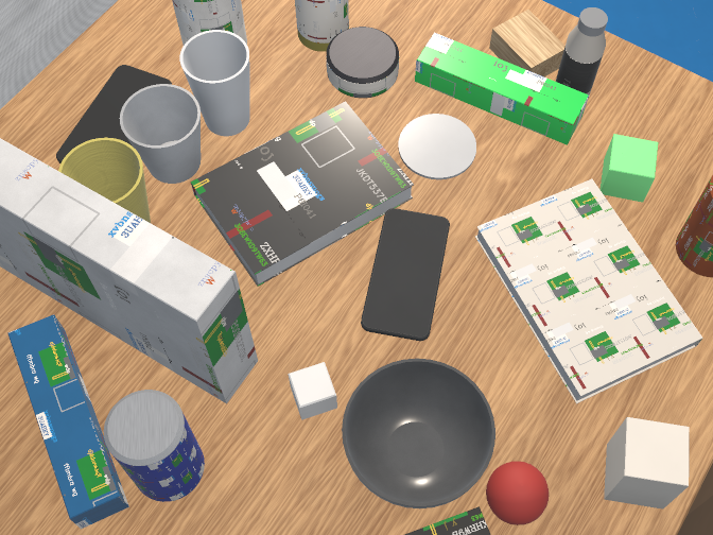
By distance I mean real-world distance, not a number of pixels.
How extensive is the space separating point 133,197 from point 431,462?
38.6 cm

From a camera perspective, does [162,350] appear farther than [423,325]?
No

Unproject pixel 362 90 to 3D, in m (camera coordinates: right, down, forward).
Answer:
(0.007, -0.203, 1.084)

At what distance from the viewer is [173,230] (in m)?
1.02

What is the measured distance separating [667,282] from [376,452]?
0.36 m

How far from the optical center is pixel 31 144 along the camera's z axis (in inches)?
42.19

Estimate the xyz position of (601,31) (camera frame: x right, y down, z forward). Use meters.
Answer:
(0.262, -0.253, 1.000)

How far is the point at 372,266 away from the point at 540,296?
0.18 m

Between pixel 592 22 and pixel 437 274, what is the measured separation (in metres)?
0.32

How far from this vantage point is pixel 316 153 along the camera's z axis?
1031 millimetres

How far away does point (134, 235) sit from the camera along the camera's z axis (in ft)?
2.61

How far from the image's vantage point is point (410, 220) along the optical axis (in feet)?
3.32

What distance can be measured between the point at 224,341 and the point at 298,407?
0.11 m

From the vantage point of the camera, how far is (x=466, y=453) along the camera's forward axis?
0.88 m

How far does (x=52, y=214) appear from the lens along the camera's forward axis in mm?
804

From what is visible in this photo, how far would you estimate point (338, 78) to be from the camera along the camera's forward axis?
1080 millimetres

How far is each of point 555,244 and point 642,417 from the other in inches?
7.79

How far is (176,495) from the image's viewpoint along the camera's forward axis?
0.86m

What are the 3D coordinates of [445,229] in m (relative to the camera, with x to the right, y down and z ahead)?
(0.095, -0.040, 1.006)
